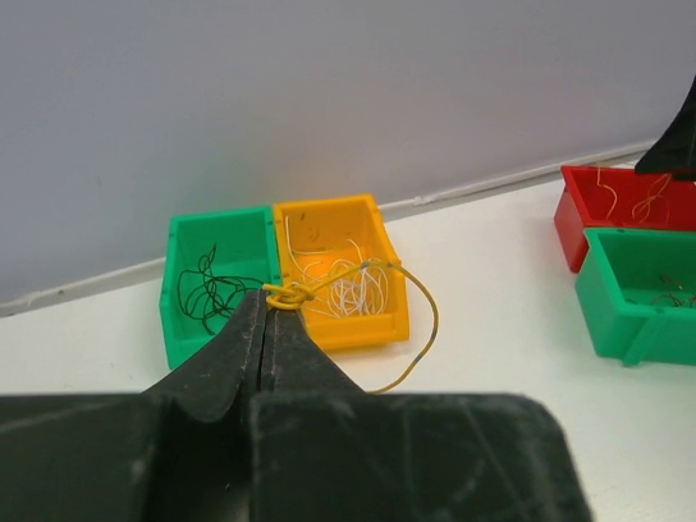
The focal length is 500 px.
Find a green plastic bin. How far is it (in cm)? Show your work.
Pixel: (635, 271)
Edges: (635, 230), (635, 363)
Apparent size = 363 - 230 = 133 px
Real size ≈ 13.6 cm
Depth = focal length · real size / apparent size = 500 · 13.6 / 133 = 51.1 cm
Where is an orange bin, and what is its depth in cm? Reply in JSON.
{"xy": [325, 234], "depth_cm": 61.7}
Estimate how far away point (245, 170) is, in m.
0.62
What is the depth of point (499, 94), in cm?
65.5
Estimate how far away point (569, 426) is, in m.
0.44
